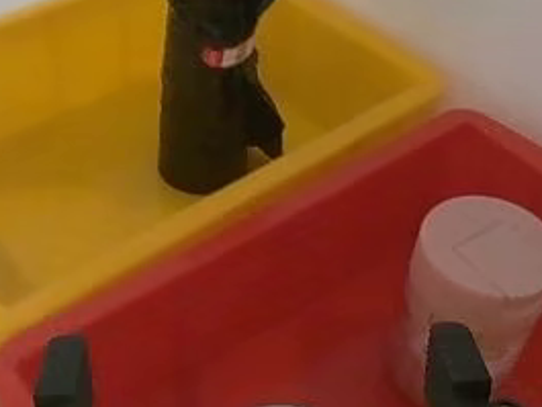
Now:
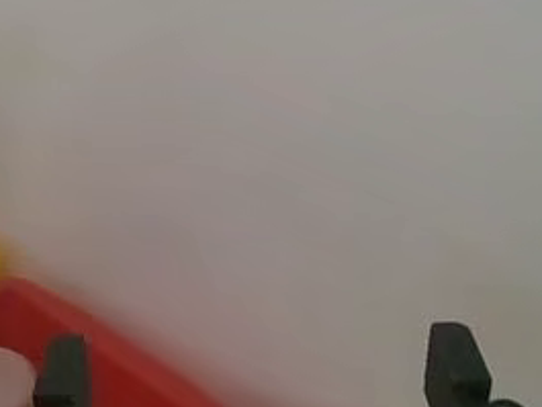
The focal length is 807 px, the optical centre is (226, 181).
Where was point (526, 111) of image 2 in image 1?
out of view
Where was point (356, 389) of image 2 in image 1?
out of view
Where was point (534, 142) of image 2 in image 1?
out of view
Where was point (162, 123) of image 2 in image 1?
out of view
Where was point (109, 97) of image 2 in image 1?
out of view
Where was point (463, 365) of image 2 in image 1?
on the gripper
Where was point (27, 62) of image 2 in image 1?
out of view
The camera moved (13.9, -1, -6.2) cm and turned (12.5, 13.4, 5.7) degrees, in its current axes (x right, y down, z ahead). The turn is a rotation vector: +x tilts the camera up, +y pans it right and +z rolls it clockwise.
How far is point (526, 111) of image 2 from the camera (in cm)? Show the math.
Same point in image 1: out of view, so can't triangulate
Depth ≈ 27.2 cm
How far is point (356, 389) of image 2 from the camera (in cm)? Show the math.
Same point in image 1: out of view, so can't triangulate
Depth ≈ 36.6 cm
